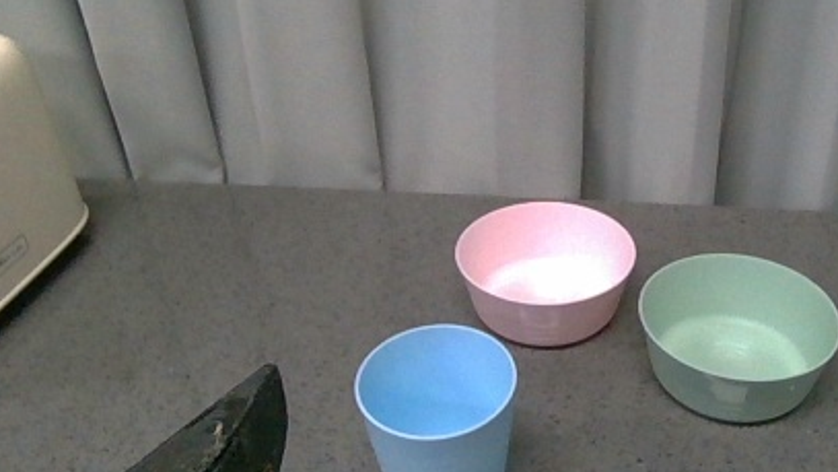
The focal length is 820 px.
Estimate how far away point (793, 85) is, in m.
0.671
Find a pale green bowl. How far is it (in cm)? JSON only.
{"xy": [746, 332], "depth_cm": 54.0}
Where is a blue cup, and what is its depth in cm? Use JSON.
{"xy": [435, 388], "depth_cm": 44.1}
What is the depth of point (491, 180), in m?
0.709
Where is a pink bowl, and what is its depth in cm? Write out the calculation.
Position in the image: (544, 264)
Edges: (462, 274), (629, 274)
Span in the image = 629 - 462 = 167 px
True span ≈ 11.5 cm
Depth = focal length * true span / span in the image = 820 * 11.5 / 167 = 56.5 cm
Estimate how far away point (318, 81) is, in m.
0.666
